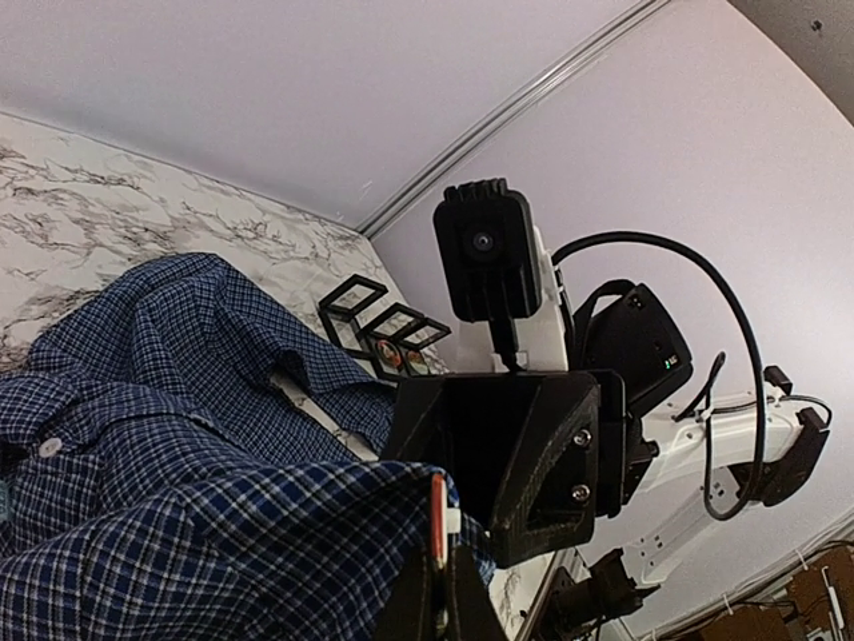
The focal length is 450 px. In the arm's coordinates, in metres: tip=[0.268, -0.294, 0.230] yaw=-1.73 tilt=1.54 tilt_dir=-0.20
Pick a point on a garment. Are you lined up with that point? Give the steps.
Garment: pixel (182, 506)
Where the gripper would land, going straight down: (301, 617)
Offset right in the image ≈ -0.043 m
Offset up in the image ≈ 0.019 m
Image right, in the arm's axes = (cos(yaw), sin(yaw)) = (cos(-1.73), sin(-1.73)) = (-0.159, -0.987)
Image up, in the arm's axes = (-sin(yaw), cos(yaw)) = (0.987, -0.159)
Move = offset right × image right + offset up × image up = -0.043 × (-0.159, -0.987) + 0.019 × (0.987, -0.159) = (0.026, 0.039) m
Goal = tip + move = (0.268, -0.294) + (0.026, 0.039) = (0.294, -0.255) m
Length of the move = √(0.026² + 0.039²) = 0.047 m
Lined up (within 0.02 m)? 0.047 ≥ 0.02, so no
